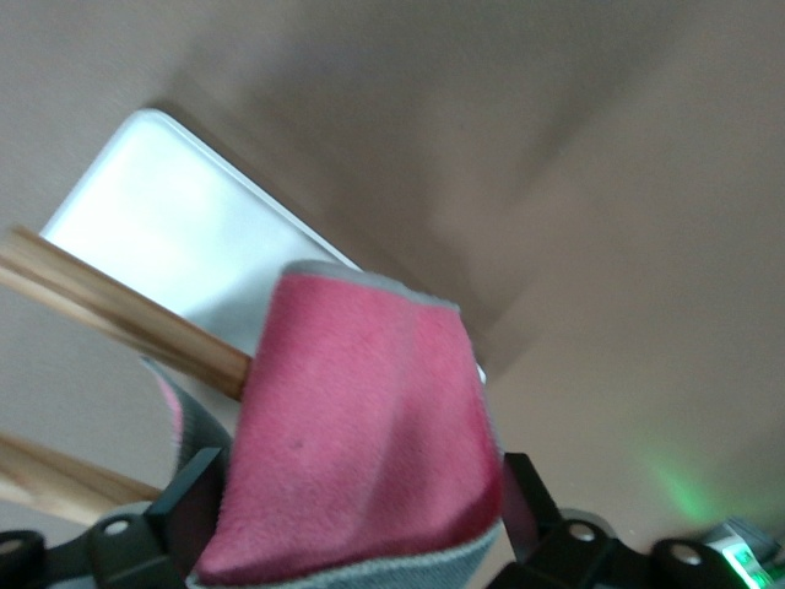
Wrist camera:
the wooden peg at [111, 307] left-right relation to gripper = left
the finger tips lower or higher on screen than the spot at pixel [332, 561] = higher
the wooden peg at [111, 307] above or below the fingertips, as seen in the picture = above
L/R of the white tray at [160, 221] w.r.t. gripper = left
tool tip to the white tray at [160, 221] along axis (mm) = 54
